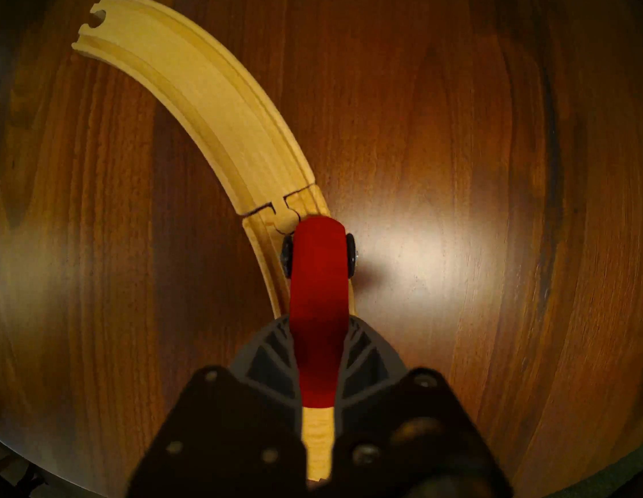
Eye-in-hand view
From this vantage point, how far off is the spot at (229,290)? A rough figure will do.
144 mm
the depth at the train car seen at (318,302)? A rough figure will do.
106 mm
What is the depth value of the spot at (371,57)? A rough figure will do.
131 mm
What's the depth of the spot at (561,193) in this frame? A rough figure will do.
142 mm
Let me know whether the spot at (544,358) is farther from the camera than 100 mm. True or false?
True
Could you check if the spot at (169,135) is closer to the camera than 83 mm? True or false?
False
